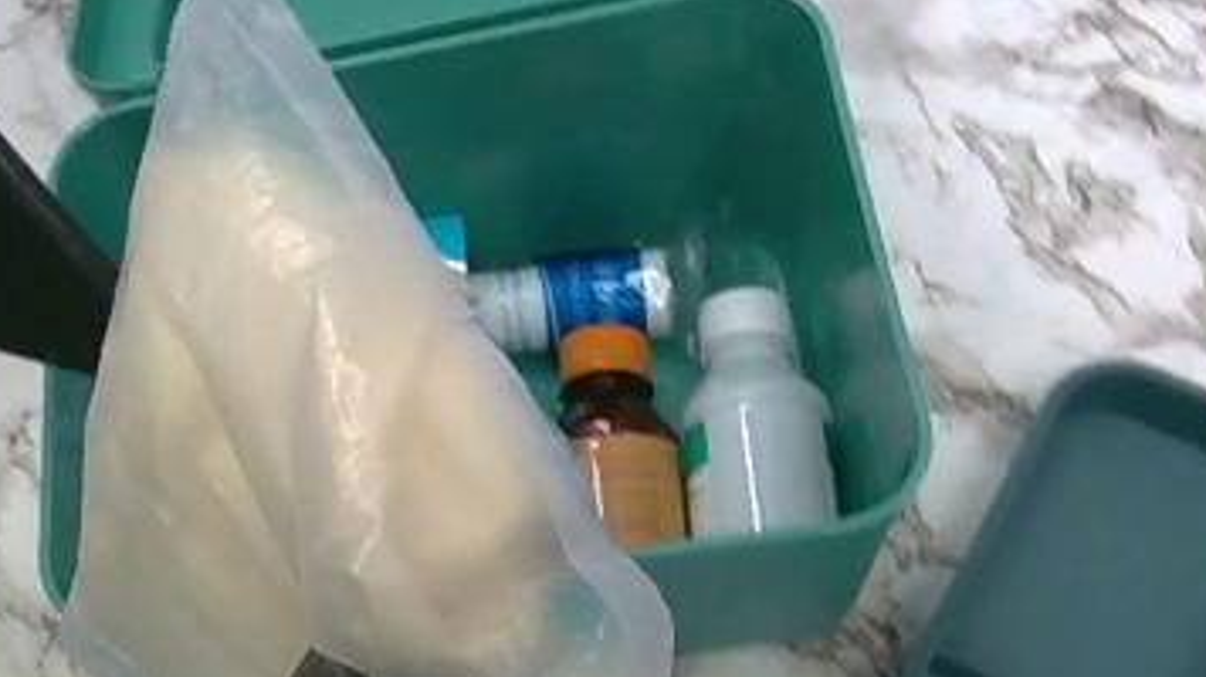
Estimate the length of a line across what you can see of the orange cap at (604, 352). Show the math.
Physical size ≈ 2.9 cm
Edge pixels: (559, 354), (651, 350)
Apparent size = √((651 − 559)² + (354 − 350)²) = 92 px
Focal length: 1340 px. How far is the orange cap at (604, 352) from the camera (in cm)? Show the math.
Depth = focal length × physical size / apparent size = 1340 × 2.9 / 92 = 42.2 cm
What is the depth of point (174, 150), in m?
0.151
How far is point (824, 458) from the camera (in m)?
0.391
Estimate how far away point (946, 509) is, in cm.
41.8
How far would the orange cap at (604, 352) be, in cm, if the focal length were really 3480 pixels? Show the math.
Depth = focal length × physical size / apparent size = 3480 × 2.9 / 92 = 109.7 cm
